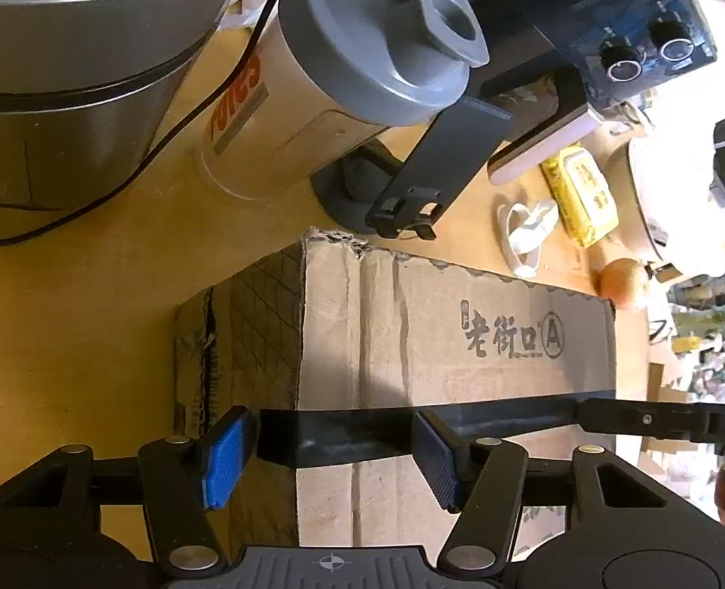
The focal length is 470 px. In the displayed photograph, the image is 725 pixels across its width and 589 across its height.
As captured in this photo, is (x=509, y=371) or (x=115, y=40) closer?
(x=115, y=40)

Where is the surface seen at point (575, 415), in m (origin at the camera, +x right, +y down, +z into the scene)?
(0.111, 0.061, 0.220)

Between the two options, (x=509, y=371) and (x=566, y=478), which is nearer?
(x=566, y=478)

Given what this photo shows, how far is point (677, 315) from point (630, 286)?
142.4 centimetres

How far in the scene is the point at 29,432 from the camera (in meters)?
0.20

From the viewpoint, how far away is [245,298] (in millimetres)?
165

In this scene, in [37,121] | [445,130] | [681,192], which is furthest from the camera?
[681,192]

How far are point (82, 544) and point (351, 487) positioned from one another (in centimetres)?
9.0

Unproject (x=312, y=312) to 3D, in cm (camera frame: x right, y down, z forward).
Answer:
(-1.4, 0.5, 13.3)

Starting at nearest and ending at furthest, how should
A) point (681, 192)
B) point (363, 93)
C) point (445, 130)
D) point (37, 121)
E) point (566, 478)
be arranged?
1. point (566, 478)
2. point (37, 121)
3. point (363, 93)
4. point (445, 130)
5. point (681, 192)

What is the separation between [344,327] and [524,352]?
9.6cm

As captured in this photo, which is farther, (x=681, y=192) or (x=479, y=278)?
(x=681, y=192)

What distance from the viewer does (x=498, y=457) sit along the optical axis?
93 mm

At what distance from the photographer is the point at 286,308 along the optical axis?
5.46 inches

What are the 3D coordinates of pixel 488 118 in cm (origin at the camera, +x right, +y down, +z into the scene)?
(7.8, -10.8, 26.8)

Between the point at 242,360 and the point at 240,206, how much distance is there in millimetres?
169

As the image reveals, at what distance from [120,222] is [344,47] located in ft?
0.58

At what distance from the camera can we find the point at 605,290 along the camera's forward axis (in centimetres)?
58.3

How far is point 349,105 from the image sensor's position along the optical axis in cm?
17.5

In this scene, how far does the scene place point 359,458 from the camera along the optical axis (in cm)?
13.5

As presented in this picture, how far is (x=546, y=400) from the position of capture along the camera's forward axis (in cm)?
20.4

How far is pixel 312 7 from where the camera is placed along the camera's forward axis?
5.91 inches

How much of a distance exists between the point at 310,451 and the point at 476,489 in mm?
59
